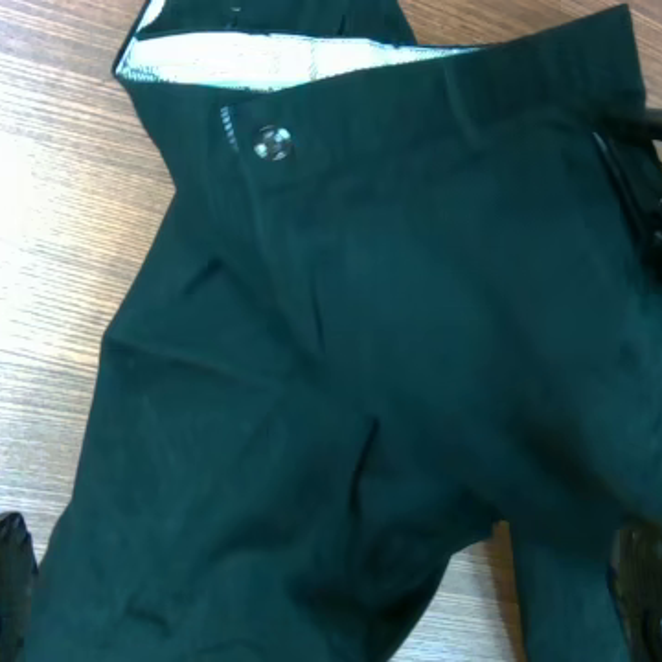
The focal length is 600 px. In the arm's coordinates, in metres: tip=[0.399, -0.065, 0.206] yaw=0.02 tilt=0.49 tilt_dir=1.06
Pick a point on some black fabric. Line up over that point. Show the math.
Black fabric: pixel (405, 368)
Going straight down, the gripper lands at: (216, 384)
Error right in the image ≈ 0.098 m
Error up in the image ≈ 0.006 m
Image right, in the arm's axes = (cos(yaw), sin(yaw)) = (cos(0.02), sin(0.02)) = (1.000, 0.020)
Image up, in the arm's axes = (-sin(yaw), cos(yaw)) = (-0.020, 1.000)
Move = error right × image right + error up × image up = 0.098 × (1.000, 0.020) + 0.006 × (-0.020, 1.000) = (0.098, 0.008) m
New position = tip + move = (0.399, -0.065) + (0.098, 0.008) = (0.497, -0.057) m
Length of the move = √(0.098² + 0.008²) = 0.098 m
Lined up already (within 0.02 m)? 0.098 ≥ 0.02, so no
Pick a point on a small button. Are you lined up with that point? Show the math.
Small button: pixel (274, 138)
Going straight down, the gripper lands at: (216, 384)
Error right in the image ≈ 0.026 m
Error up in the image ≈ 0.119 m
Image right, in the arm's axes = (cos(yaw), sin(yaw)) = (cos(0.02), sin(0.02)) = (1.000, 0.020)
Image up, in the arm's axes = (-sin(yaw), cos(yaw)) = (-0.020, 1.000)
Move = error right × image right + error up × image up = 0.026 × (1.000, 0.020) + 0.119 × (-0.020, 1.000) = (0.024, 0.120) m
New position = tip + move = (0.399, -0.065) + (0.024, 0.120) = (0.423, 0.055) m
Length of the move = √(0.024² + 0.120²) = 0.122 m
Lined up (within 0.02 m)? 0.122 ≥ 0.02, so no
